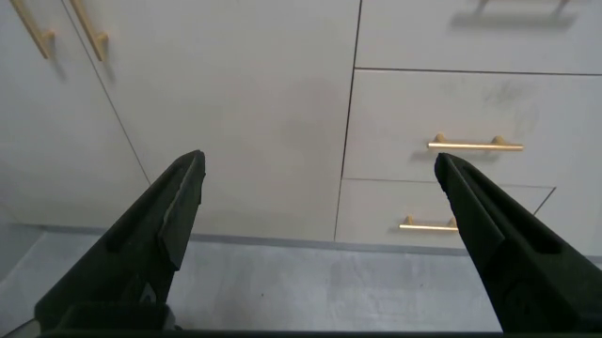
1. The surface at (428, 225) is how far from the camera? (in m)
Around 0.605 metres.
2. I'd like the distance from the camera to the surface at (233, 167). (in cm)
Around 54.6 centimetres.
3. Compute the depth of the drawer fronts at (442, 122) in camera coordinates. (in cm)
Around 45.4 centimetres.
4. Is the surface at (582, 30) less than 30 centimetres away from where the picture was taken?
No.
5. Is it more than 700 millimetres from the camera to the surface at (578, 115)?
No.
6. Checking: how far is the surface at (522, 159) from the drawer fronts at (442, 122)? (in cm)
Around 16.3 centimetres.
